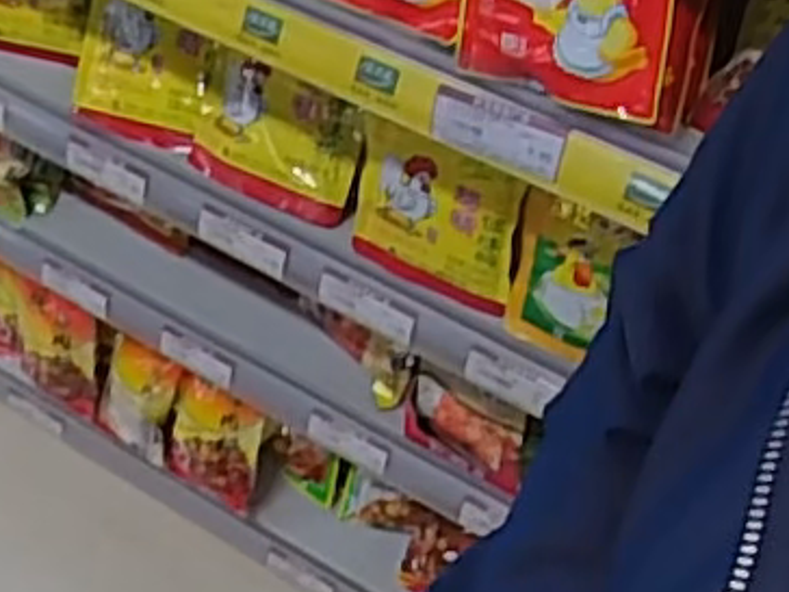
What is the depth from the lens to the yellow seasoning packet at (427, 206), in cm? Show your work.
Edge pixels: (368, 119), (501, 316)
Actual span across the view ≈ 19.1 cm
Span in pixels = √((501 − 368)² + (316 − 119)²) = 238 px
Focal length ≈ 1240 px
Distance from the camera = focal length × actual span ÷ span in pixels = 1240 × 19.1 ÷ 238 = 99.5 cm
